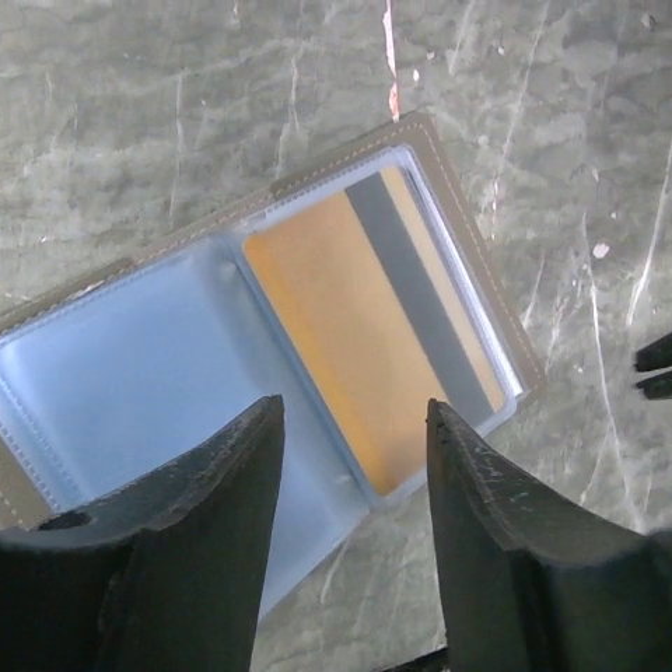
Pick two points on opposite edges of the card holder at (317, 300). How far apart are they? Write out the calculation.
Physical size ≈ 15.4 cm
Edge pixels: (17, 520), (494, 286)
Size in the image = √((494 - 17)² + (520 - 286)²) = 531 px
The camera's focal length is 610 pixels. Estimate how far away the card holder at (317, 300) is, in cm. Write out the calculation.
Distance from the camera = focal length × physical size / size in the image = 610 × 15.4 / 531 = 17.7 cm
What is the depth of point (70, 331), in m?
0.139
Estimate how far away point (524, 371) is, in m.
0.217
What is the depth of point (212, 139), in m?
0.168
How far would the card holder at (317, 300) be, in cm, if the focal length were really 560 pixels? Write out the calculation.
Distance from the camera = focal length × physical size / size in the image = 560 × 15.4 / 531 = 16.2 cm
